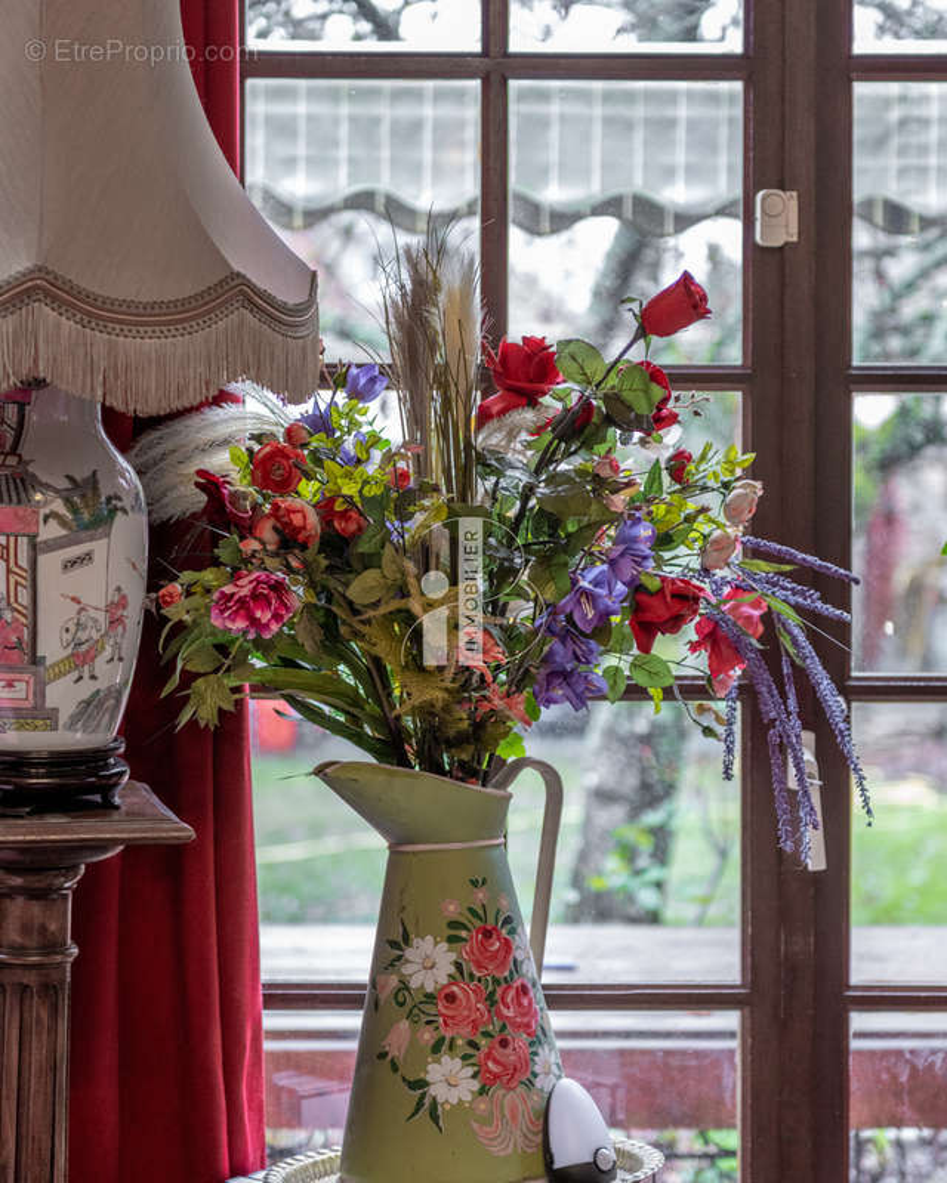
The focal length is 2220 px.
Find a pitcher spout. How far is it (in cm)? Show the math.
Pixel: (418, 803)
Edges: (312, 774), (505, 825)
Size in the image = √((505 − 312)² + (825 − 774)²) = 200 px
Real size ≈ 16.7 cm
Depth = focal length × real size / size in the image = 2220 × 16.7 / 200 = 185.4 cm
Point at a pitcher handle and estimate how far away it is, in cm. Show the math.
Pixel: (543, 846)
Edges: (536, 760), (542, 972)
Size in the image = √((542 − 536)² + (972 − 760)²) = 212 px
Real size ≈ 18.7 cm
Depth = focal length × real size / size in the image = 2220 × 18.7 / 212 = 195.8 cm
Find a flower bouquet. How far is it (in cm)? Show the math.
Pixel: (487, 544)
Edges: (156, 497), (848, 580)
Size in the image = √((848 − 156)² + (580 − 497)²) = 697 px
Real size ≈ 58.9 cm
Depth = focal length × real size / size in the image = 2220 × 58.9 / 697 = 187.6 cm
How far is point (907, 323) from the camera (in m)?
2.391
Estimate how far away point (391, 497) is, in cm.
184.6
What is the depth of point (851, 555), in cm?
237.0
